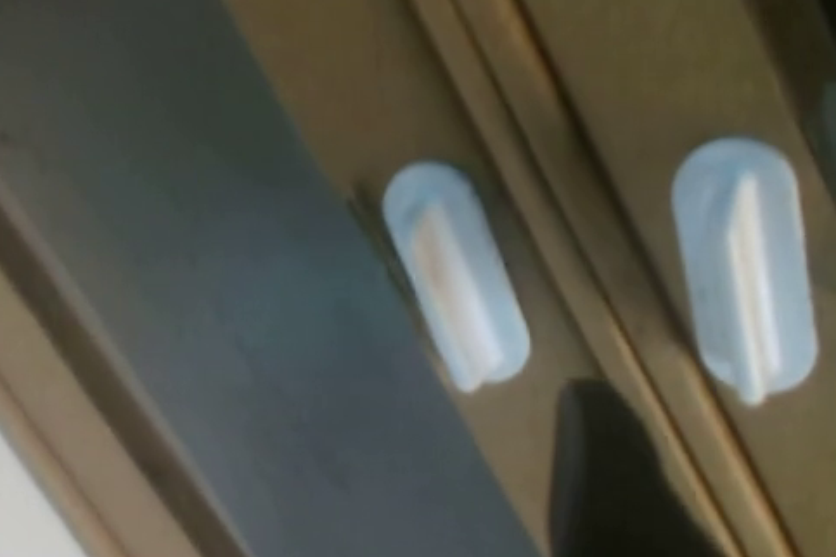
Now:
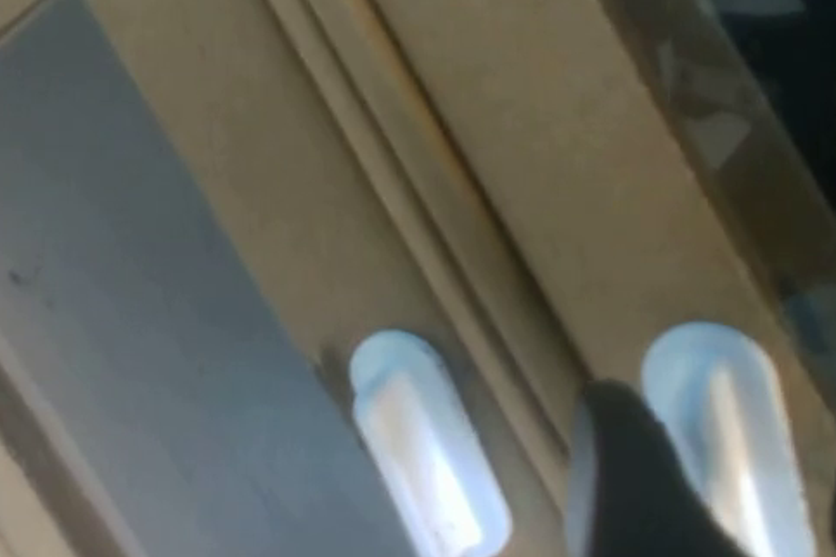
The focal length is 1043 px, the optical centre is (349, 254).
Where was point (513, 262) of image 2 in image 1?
[553, 88]
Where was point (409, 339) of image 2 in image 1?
[444, 170]
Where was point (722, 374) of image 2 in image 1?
[749, 187]
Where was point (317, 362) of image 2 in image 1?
[350, 195]
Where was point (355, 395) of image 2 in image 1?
[389, 226]
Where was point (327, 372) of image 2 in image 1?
[360, 205]
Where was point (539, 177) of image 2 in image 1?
[585, 2]
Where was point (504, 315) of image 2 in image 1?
[541, 141]
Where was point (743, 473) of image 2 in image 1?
[760, 279]
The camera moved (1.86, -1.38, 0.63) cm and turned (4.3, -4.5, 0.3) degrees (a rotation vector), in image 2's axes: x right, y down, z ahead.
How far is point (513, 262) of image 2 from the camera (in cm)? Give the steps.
Same point in image 1: (553, 88)
Lens distortion: small
Without the rotation = (553, 88) rotated by (-4.3, 4.5, -0.3) degrees = (637, 164)
Shift in x = 637 − 513 = 124 px
Pixels from centre = 637 − 349 = 288 px
Depth = (focal length × move right − pixels from centre × move ahead) / shift = (1043 × 1.86 − 288 × 0.63) / 124 = (1939.98 − 181.44) / 124 = 1758.54 / 124 = 14.2 cm
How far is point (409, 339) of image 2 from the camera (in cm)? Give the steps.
Same point in image 1: (444, 170)
Lens distortion: small
Without the rotation = (444, 170) rotated by (-4.3, 4.5, -0.3) degrees = (527, 247)
Shift in x = 527 − 409 = 118 px
Pixels from centre = 527 − 349 = 178 px
Depth = (focal length × move right − pixels from centre × move ahead) / shift = (1043 × 1.86 − 178 × 0.63) / 118 = (1939.98 − 112.14) / 118 = 1827.84 / 118 = 15.5 cm
